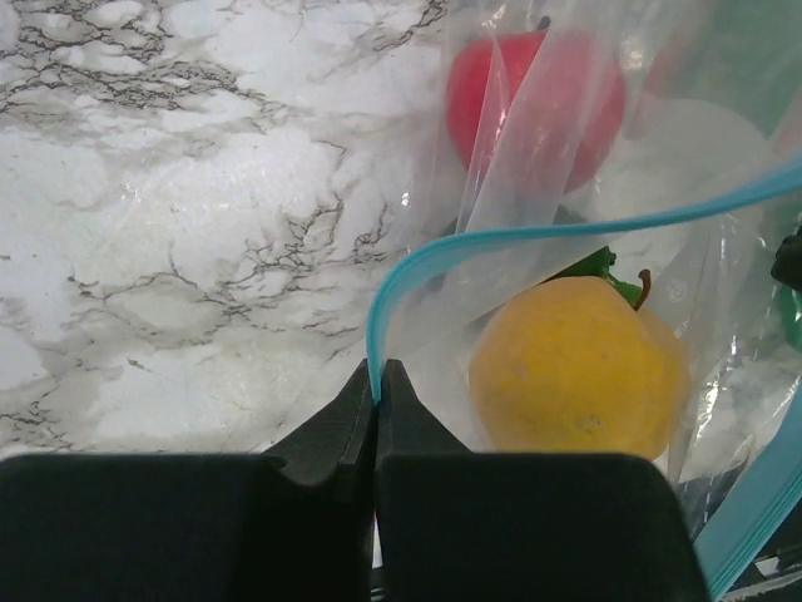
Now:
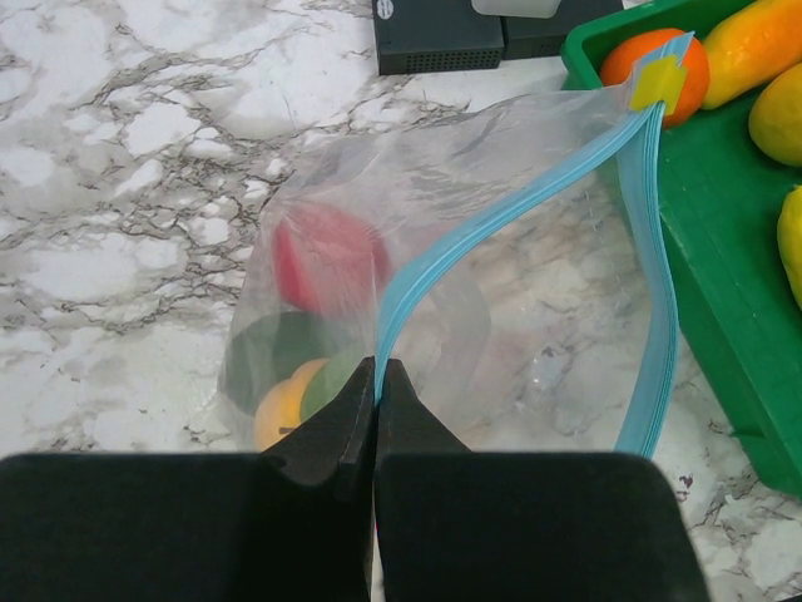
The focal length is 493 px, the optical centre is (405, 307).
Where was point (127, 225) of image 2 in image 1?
out of view
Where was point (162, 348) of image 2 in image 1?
[11, 166]
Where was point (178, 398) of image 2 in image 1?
[52, 239]
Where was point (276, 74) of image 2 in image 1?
out of view
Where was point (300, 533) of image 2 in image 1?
on the gripper
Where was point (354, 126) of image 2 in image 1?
out of view
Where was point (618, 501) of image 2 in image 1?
on the gripper
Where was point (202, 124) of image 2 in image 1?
out of view
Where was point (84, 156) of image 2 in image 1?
out of view
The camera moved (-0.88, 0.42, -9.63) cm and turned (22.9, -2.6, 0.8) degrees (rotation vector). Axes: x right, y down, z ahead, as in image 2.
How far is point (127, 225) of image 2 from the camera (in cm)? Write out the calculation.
In image 1: out of view, so can't triangulate
Depth by eye: about 36.9 cm
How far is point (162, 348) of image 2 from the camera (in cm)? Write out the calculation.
In image 1: (11, 166)
Lens distortion: small
Corrected for the turn = (11, 166) rotated by (-22.9, 2.6, -0.8) degrees = (56, 373)
Parallax in x = 56 - 162 = -106 px
Pixels from centre = 56 - 405 = -349 px
Depth = (focal length * move right - pixels from centre * move ahead) / parallax = (493 * (-0.88) - (-349) * (-9.63)) / (-106) = (-433.84 - 3360.87) / (-106) = -3794.71 / (-106) = 35.8 cm
